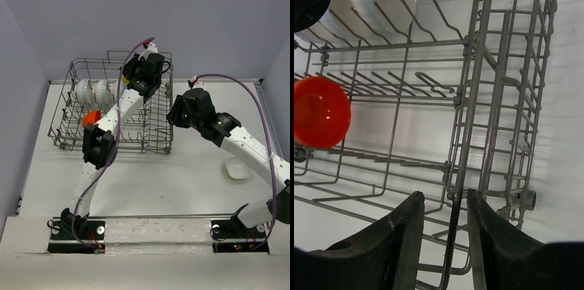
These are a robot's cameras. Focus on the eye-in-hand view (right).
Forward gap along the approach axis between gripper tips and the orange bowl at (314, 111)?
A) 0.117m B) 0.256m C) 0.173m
B
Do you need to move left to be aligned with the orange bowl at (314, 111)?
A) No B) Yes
B
